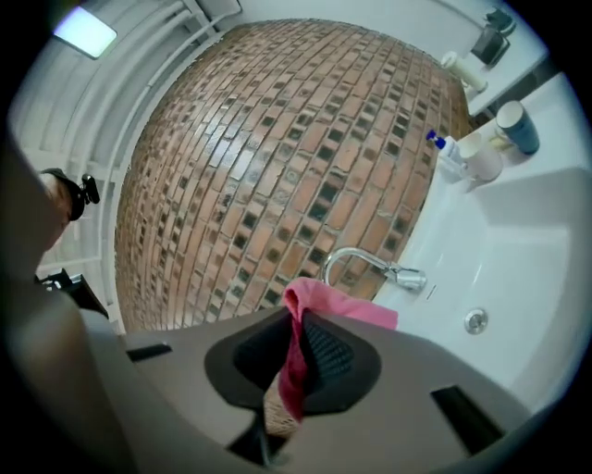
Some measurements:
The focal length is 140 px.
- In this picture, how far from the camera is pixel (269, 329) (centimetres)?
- ~7.2 centimetres
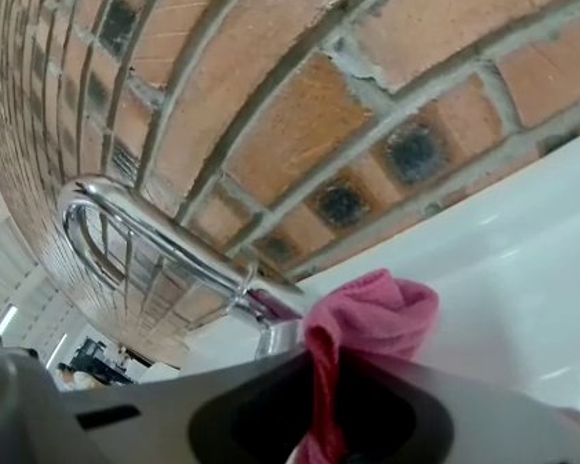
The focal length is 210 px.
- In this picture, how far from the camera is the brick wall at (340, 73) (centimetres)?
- ~10.2 centimetres
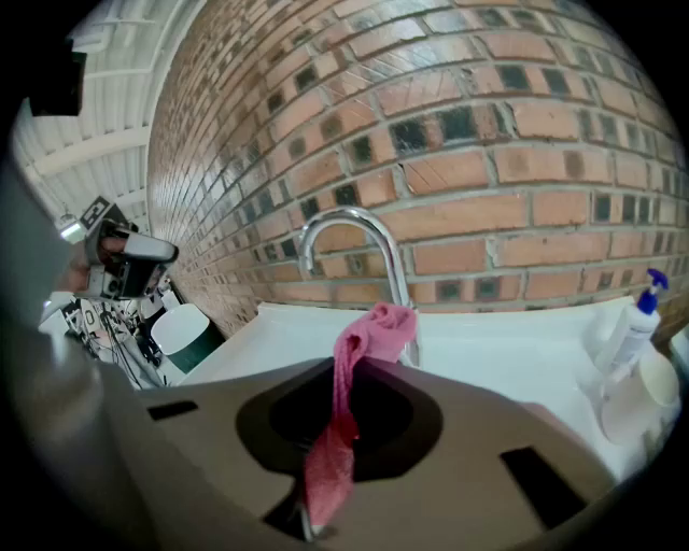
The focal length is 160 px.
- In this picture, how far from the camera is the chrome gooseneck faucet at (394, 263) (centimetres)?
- ~19.3 centimetres
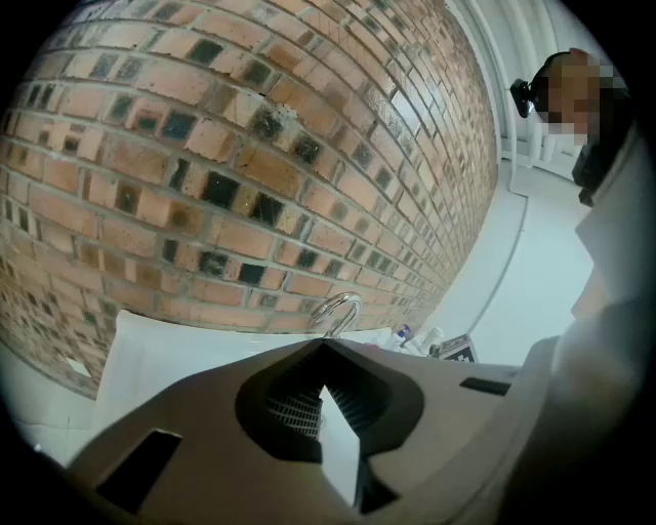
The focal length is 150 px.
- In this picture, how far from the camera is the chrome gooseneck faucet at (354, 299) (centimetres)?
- ~32.8 centimetres
